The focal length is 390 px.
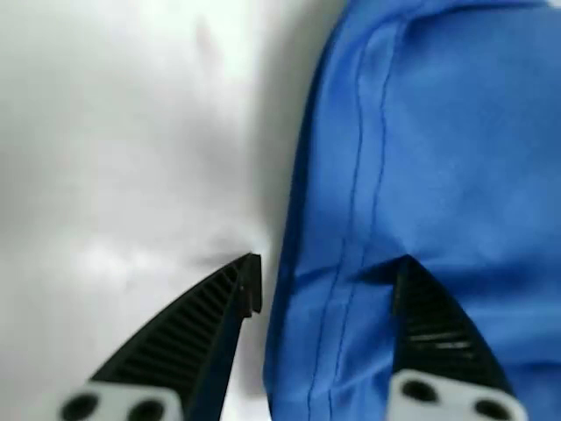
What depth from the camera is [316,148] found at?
0.351ft

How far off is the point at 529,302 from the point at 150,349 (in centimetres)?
11.3

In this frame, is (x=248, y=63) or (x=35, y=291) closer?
(x=248, y=63)

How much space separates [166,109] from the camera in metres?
0.10

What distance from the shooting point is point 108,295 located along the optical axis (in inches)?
5.14

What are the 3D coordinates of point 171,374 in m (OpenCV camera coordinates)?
(-0.023, 0.034, 0.083)

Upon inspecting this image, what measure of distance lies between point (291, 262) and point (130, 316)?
2.33 inches

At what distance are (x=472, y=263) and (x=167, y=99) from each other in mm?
103

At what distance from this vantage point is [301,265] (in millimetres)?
122

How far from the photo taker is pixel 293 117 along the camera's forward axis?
10.6 centimetres

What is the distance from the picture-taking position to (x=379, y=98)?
0.342 feet

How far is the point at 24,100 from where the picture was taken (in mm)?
102

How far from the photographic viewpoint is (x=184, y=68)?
0.326 ft

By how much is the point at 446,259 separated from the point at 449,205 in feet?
0.06

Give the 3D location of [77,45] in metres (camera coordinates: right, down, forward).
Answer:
(-0.049, -0.040, 0.097)

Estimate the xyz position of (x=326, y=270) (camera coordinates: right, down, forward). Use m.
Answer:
(0.015, 0.019, 0.124)

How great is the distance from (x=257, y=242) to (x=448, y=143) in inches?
2.45

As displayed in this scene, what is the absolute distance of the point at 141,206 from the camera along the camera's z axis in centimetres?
11.6

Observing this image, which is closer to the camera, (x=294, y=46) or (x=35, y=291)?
(x=294, y=46)

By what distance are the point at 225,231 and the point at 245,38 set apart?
0.179ft
